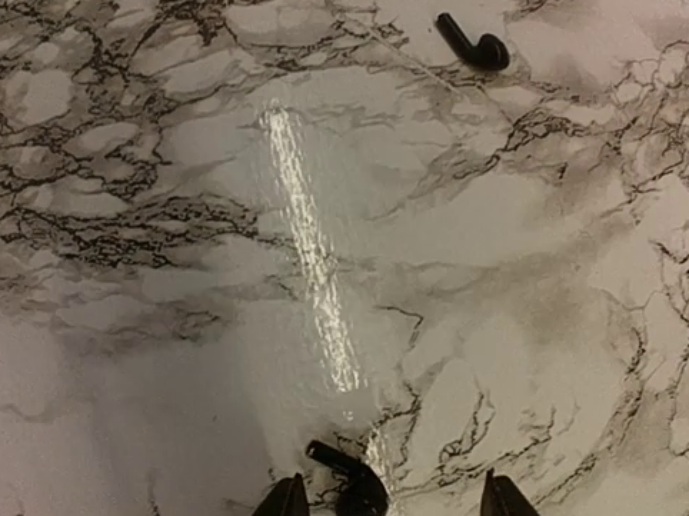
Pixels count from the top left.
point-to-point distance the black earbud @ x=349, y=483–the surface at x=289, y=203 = 93 mm
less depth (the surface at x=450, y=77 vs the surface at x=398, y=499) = The surface at x=398, y=499
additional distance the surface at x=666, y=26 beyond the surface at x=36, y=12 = 57 mm
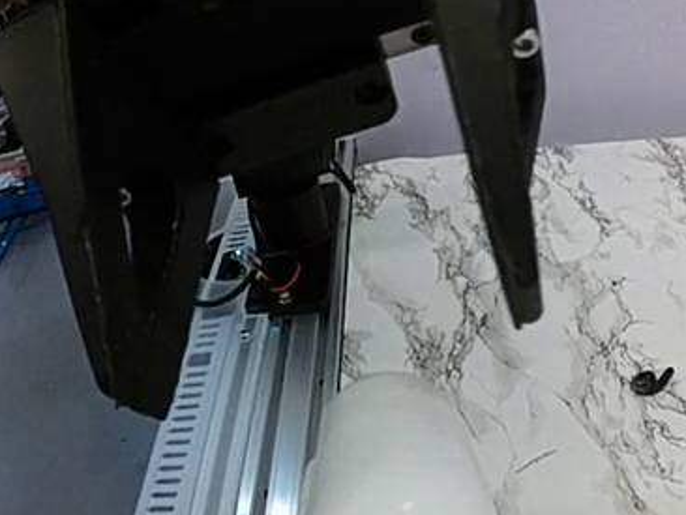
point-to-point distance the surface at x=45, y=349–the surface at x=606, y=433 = 459 mm
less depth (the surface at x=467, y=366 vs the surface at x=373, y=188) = The surface at x=467, y=366
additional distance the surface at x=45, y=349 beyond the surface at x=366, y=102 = 380 mm
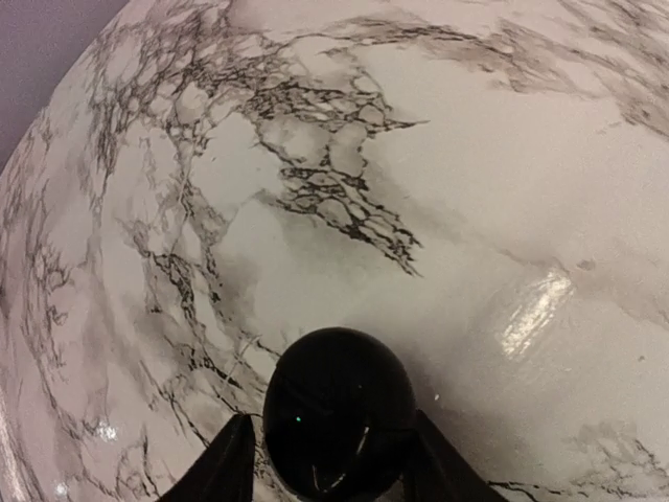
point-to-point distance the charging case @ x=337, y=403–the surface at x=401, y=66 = 133 mm
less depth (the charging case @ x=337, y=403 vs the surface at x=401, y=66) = The charging case @ x=337, y=403
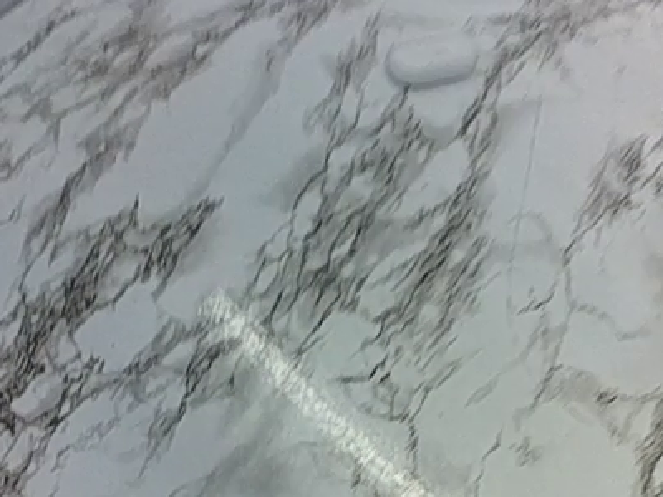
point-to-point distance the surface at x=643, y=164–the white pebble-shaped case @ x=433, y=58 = 173 mm
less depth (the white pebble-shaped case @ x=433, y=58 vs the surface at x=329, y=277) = The surface at x=329, y=277
